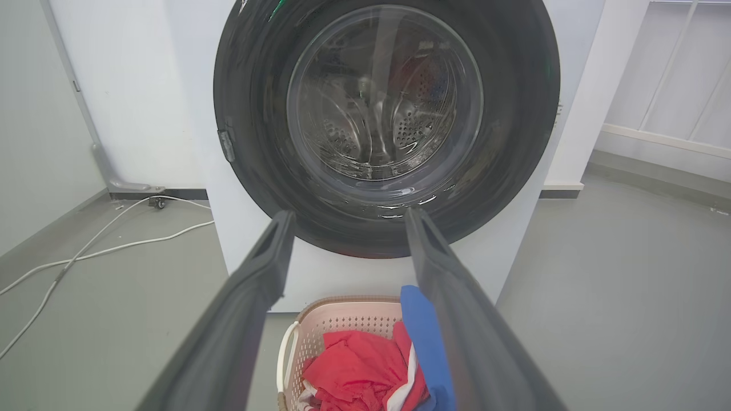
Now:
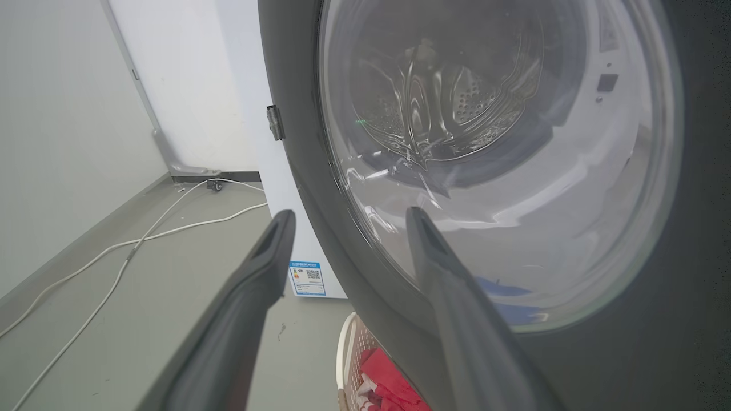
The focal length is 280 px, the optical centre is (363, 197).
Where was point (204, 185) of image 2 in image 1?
[146, 202]
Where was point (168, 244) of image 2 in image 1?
[102, 264]
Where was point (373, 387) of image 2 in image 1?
[314, 392]
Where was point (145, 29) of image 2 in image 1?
[91, 42]
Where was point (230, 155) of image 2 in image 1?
[176, 172]
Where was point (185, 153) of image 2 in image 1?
[127, 169]
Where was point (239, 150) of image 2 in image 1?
[186, 168]
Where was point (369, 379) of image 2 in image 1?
[310, 385]
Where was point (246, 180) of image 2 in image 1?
[192, 198]
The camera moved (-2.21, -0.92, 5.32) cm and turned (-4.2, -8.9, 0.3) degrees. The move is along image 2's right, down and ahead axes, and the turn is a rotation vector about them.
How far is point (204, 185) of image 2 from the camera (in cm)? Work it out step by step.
In image 1: (146, 202)
Lens distortion: small
With the camera's turn undone = (146, 202) rotated by (4.2, 8.9, -0.3) degrees = (208, 183)
Shift in x = 208 - 204 = 4 px, too small to triangulate
Depth: about 118.7 cm
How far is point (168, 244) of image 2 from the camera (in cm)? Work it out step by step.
In image 1: (102, 264)
Lens distortion: too large to triangulate
Depth: about 88.1 cm
